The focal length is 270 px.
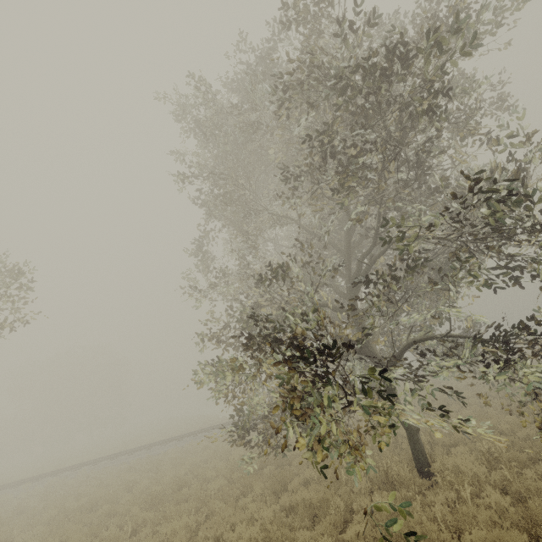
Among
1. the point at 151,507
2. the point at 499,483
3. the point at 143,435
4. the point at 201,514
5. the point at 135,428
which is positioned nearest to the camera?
the point at 499,483

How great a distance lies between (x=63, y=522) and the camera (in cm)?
965

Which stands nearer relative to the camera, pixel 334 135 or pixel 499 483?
pixel 334 135

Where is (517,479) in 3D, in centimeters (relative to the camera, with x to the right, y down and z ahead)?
(563, 476, 618)

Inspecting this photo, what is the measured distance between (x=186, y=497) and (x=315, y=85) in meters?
14.1

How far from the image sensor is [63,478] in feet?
60.6

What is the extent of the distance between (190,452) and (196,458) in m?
3.43

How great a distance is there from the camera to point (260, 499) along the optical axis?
8.83 metres

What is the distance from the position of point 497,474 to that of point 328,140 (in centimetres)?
879

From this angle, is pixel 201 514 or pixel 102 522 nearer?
pixel 201 514

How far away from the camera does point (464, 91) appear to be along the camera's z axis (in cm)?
592

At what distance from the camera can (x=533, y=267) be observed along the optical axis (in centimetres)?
499

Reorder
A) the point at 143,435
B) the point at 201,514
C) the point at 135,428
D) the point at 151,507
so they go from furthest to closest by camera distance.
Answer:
the point at 135,428, the point at 143,435, the point at 151,507, the point at 201,514

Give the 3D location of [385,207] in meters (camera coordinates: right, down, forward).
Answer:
(2.86, -1.59, 6.75)

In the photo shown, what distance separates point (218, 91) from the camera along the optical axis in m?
11.0

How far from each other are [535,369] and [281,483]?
8.14m

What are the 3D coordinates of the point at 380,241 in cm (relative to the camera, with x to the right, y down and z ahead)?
(341, -91, 843)

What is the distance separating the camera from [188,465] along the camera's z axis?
1478 centimetres

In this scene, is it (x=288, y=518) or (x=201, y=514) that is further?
(x=201, y=514)

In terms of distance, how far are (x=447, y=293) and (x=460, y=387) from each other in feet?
42.7

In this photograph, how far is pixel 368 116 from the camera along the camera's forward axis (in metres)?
5.62

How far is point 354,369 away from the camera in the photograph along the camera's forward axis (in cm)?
382
